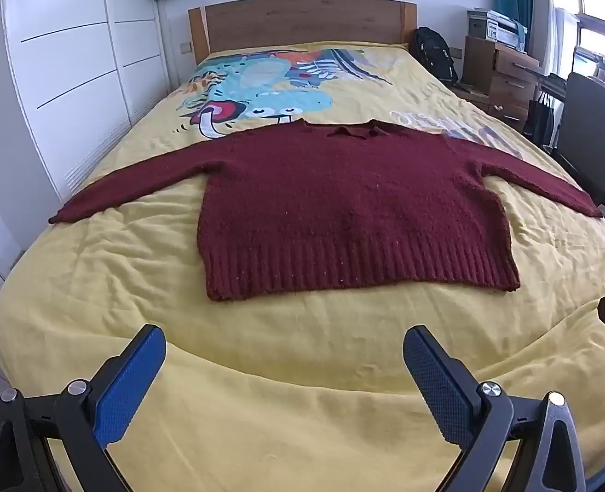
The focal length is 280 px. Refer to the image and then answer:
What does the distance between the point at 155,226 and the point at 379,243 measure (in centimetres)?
33.4

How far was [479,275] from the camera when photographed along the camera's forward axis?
0.997 feet

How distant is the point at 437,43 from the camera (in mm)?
1386

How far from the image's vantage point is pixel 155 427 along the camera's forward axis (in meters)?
0.19

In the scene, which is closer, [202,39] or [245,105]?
[245,105]

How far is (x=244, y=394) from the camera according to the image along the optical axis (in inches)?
9.10

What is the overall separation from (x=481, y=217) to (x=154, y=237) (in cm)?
50.4

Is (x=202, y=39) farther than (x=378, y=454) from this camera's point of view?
Yes

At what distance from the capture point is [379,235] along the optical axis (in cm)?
35.7

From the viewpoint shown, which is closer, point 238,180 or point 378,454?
point 378,454

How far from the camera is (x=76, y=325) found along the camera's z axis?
27.3 centimetres

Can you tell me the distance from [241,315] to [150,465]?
0.618 feet

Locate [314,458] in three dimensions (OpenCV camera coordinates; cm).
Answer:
(1.4, 17.6, 18.5)

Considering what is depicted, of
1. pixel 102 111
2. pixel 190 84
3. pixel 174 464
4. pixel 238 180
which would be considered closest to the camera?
pixel 174 464

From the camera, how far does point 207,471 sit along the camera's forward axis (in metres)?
0.17

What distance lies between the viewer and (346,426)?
209 mm

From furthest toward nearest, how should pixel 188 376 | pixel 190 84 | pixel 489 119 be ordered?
pixel 190 84, pixel 489 119, pixel 188 376

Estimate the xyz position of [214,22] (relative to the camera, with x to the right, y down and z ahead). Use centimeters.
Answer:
(-56.7, -153.7, 141.2)

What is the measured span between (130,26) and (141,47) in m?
0.20

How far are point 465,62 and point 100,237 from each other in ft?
8.12

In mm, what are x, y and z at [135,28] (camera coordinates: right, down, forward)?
(-988, -1338, 1105)

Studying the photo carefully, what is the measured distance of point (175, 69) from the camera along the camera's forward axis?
168.3 centimetres

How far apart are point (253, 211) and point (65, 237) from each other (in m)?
0.39
